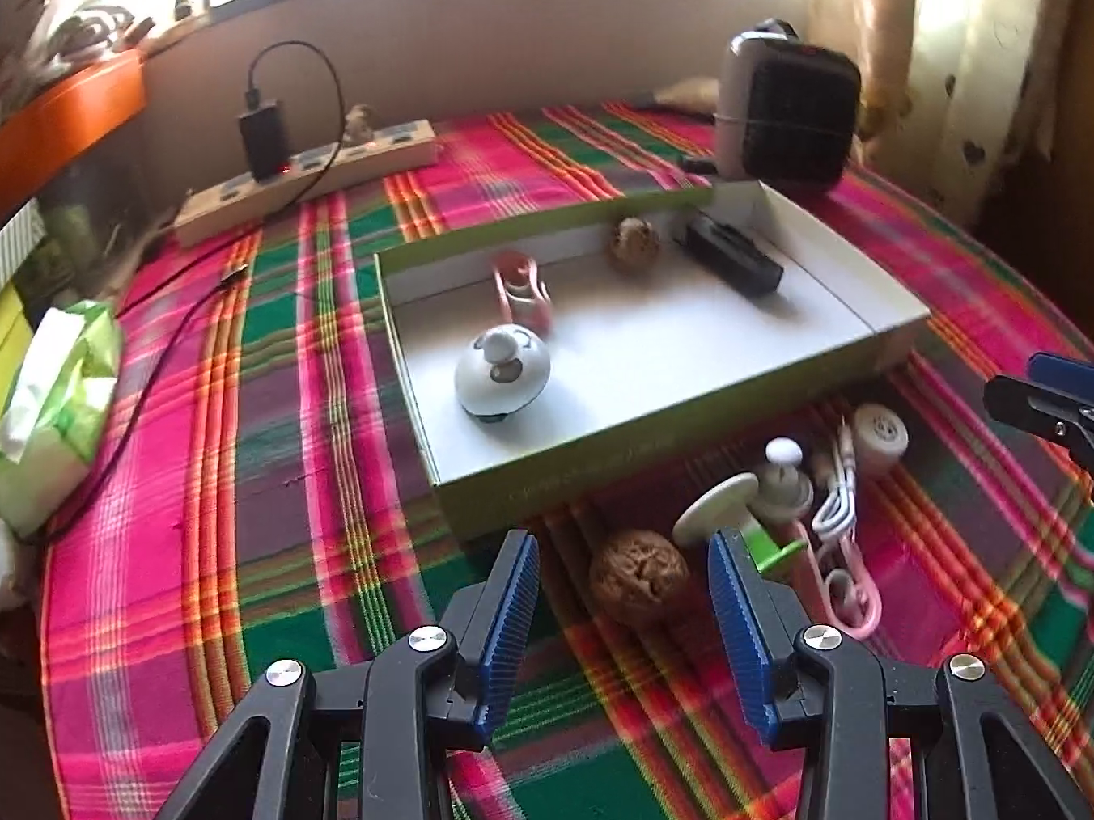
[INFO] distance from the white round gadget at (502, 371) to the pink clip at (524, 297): 60 millimetres
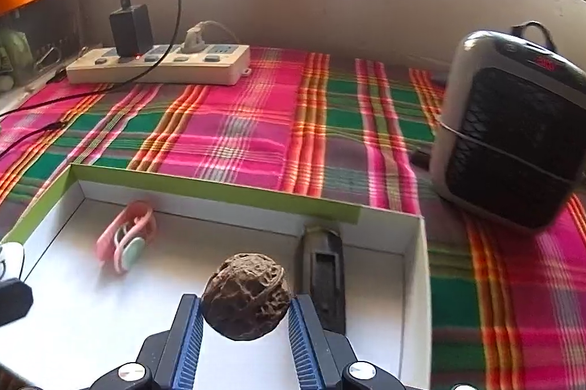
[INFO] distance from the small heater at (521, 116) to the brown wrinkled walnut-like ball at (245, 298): 198 millimetres
